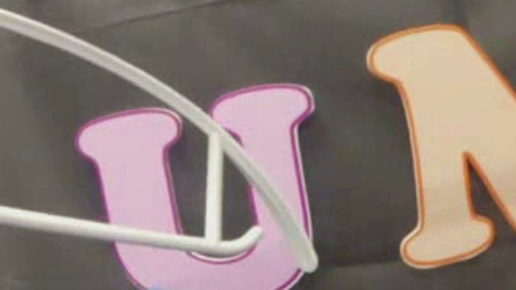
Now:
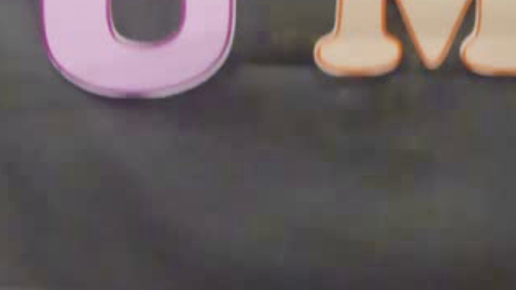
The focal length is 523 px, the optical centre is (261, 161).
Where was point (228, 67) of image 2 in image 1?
[312, 273]
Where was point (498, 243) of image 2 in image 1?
out of view
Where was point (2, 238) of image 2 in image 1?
out of view
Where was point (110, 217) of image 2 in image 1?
out of view
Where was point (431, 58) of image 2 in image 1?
out of view
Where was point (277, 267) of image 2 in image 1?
out of view
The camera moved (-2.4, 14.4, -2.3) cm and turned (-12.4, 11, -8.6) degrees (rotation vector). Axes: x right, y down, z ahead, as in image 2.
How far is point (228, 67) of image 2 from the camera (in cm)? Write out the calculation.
Same point in image 1: (312, 273)
Lens distortion: too large to triangulate
Depth by eye ≈ 64.7 cm
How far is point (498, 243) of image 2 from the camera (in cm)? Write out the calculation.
Same point in image 1: out of view, so can't triangulate
Depth by eye ≈ 68.5 cm
